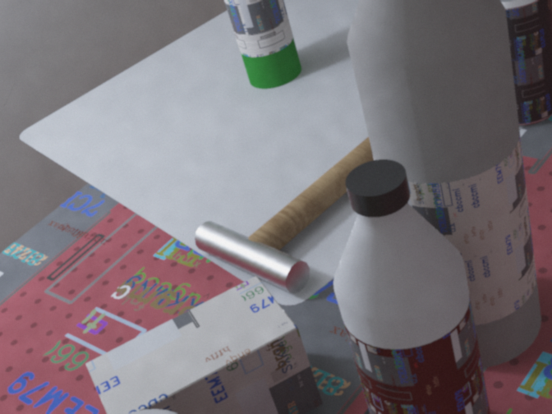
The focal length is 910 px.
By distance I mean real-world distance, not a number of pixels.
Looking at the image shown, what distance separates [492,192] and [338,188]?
10.37 inches

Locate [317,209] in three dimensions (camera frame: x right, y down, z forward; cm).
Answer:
(3.5, 0.2, 76.7)

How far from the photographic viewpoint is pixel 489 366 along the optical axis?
0.605 meters

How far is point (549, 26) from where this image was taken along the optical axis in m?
0.763

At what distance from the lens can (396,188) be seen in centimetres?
43.3

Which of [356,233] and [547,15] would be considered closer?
[356,233]

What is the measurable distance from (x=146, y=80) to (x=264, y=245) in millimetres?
421

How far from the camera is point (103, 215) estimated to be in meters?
0.870

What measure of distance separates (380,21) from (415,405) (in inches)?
8.10

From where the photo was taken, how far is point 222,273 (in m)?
0.755

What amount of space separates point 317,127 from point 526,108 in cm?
20.5

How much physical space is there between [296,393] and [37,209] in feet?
2.611

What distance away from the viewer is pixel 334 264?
72.7 cm

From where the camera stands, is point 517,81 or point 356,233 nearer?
point 356,233

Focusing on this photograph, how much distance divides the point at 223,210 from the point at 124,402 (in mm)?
296

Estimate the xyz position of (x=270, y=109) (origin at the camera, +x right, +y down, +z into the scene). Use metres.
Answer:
(-0.006, -0.102, 0.951)

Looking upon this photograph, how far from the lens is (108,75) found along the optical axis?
4.413 feet

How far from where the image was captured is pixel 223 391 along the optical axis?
22.45 inches

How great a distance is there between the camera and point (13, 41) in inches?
47.71

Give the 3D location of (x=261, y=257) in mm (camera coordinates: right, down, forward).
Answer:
(-11, 40, 717)
